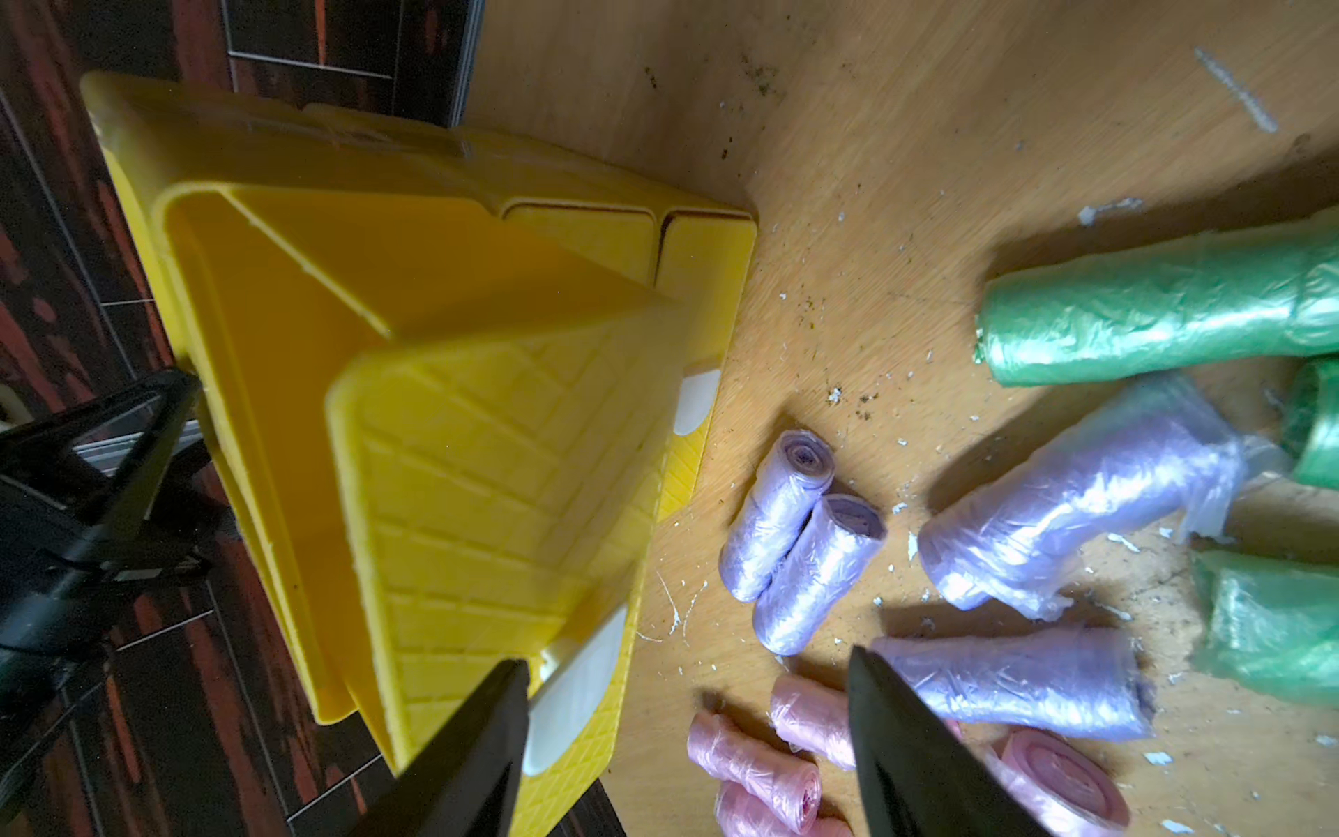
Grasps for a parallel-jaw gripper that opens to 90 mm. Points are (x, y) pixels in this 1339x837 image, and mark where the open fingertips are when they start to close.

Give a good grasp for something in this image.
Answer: [[1038, 574], [1111, 746]]

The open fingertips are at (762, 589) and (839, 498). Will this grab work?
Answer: No

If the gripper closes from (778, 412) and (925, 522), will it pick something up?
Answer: No

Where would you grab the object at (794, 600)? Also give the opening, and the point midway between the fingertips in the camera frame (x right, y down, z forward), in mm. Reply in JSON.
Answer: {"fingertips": [[744, 486], [869, 601]], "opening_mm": 90, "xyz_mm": [73, 68, 274]}

